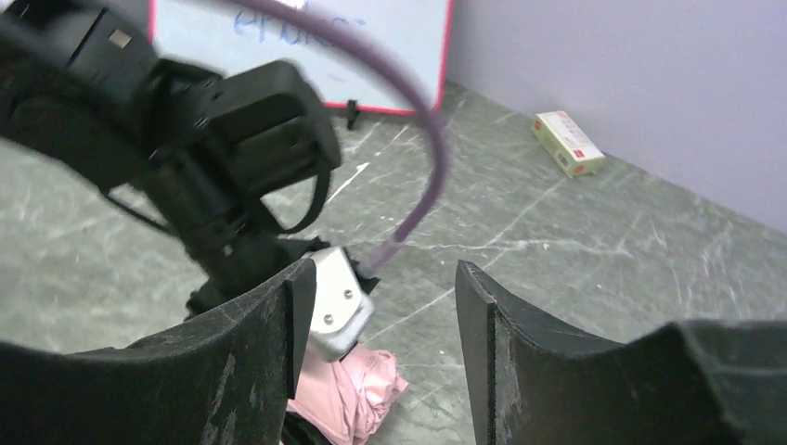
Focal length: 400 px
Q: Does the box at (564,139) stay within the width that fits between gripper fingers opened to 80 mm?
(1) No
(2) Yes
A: 2
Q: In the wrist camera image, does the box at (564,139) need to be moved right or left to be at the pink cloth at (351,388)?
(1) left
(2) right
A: 1
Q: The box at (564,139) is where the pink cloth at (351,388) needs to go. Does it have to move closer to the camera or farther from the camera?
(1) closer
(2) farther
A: 2
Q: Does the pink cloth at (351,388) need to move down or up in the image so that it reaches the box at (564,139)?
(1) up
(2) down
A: 1
